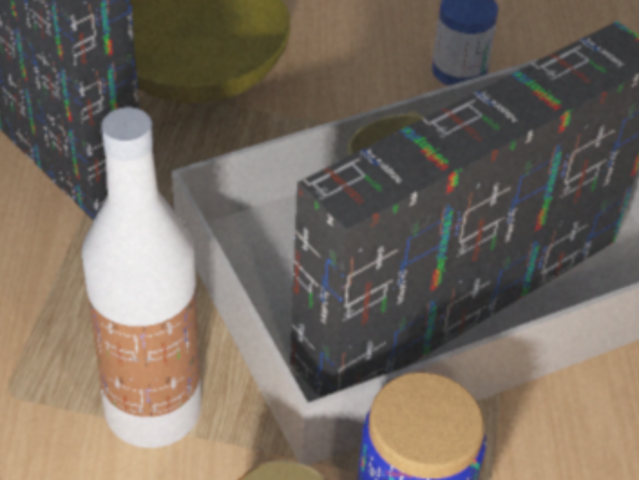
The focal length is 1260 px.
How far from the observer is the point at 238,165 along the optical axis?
3.539 ft

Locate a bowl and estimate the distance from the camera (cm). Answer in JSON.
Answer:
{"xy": [205, 33], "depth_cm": 128.3}

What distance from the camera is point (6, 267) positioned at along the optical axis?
107.2 cm

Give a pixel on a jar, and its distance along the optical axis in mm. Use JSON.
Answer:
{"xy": [419, 468], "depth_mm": 815}

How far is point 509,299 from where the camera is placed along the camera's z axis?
3.470 feet

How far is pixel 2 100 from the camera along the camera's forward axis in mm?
1137

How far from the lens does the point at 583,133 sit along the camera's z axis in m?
0.951

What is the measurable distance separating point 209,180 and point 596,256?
338 mm

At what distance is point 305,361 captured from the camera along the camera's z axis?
0.987 m

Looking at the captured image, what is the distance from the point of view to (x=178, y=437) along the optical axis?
964mm

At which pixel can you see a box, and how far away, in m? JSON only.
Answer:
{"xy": [40, 2], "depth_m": 0.962}

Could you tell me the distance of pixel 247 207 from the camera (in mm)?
1123

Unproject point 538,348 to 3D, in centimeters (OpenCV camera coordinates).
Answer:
(16.6, 8.2, 98.8)

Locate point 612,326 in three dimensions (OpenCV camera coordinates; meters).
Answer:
(0.228, 0.067, 1.017)
